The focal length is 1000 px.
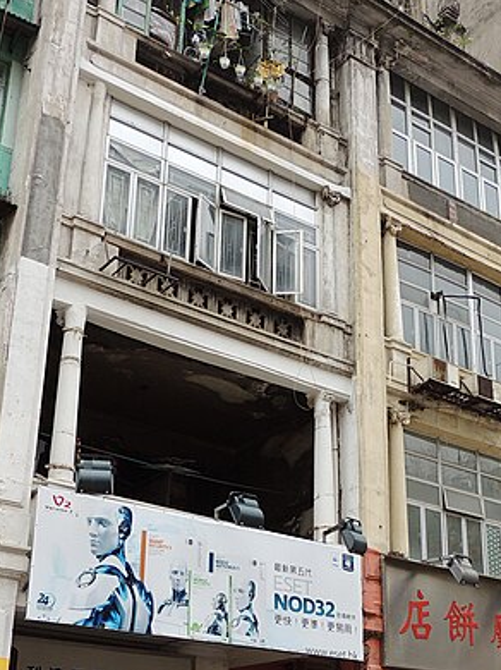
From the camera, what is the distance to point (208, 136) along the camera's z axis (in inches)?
653

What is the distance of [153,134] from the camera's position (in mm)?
16014

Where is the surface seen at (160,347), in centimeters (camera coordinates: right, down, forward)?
(-132, 20, 1487)

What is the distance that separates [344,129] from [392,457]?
6.18 m

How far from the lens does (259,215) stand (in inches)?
660

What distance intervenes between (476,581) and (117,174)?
325 inches

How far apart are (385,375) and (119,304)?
492cm

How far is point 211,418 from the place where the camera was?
17823mm

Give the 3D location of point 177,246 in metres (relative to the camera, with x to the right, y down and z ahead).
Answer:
(-1.10, -1.33, 15.55)

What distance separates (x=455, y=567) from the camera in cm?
1525

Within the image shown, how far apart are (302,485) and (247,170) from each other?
542 centimetres

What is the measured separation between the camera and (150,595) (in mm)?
12215

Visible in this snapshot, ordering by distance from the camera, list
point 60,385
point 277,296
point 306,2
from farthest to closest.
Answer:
point 306,2, point 277,296, point 60,385

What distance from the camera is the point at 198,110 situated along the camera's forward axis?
54.4 ft

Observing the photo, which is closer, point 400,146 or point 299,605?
point 299,605

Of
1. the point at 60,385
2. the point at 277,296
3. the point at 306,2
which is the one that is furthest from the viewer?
the point at 306,2

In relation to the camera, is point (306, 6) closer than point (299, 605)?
No

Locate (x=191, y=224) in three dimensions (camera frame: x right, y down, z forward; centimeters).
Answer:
(-91, -169, 1583)

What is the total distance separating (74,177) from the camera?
14595 millimetres

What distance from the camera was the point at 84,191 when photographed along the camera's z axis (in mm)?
14667

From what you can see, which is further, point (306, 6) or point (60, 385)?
point (306, 6)

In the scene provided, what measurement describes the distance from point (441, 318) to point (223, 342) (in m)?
5.27

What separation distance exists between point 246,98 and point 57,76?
3.91m
